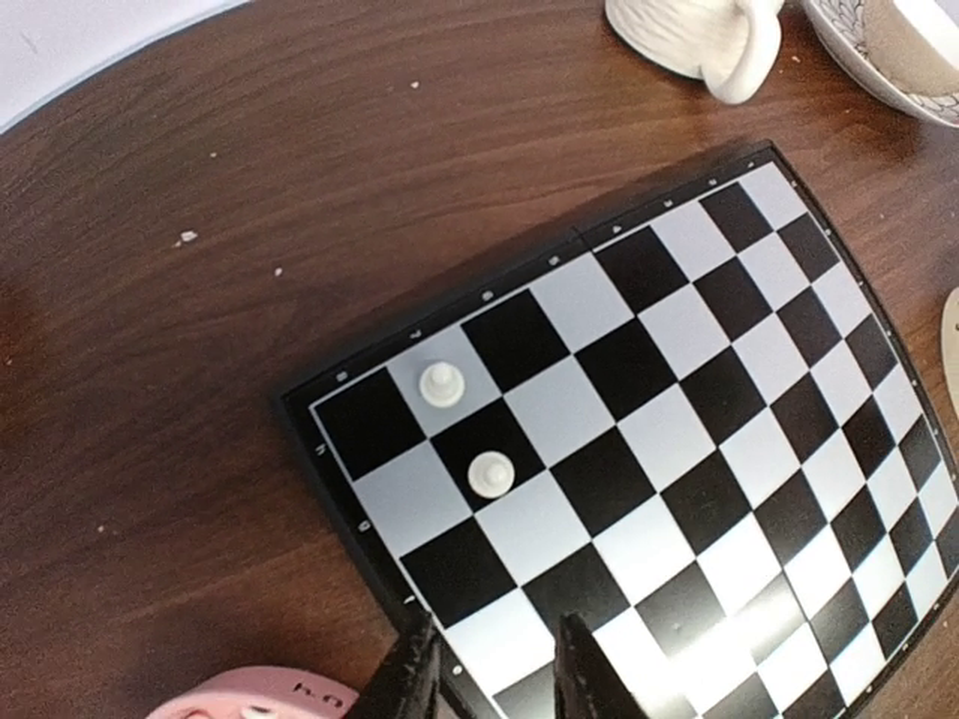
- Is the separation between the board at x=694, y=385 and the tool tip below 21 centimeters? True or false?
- true
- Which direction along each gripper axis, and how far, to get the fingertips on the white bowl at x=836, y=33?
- 23.9 centimeters to the right, 20.5 centimeters up, 25.7 centimeters forward
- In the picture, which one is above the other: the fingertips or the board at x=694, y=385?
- the board at x=694, y=385
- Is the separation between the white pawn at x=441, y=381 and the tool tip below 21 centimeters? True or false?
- true
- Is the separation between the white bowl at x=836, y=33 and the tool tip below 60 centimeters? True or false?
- true
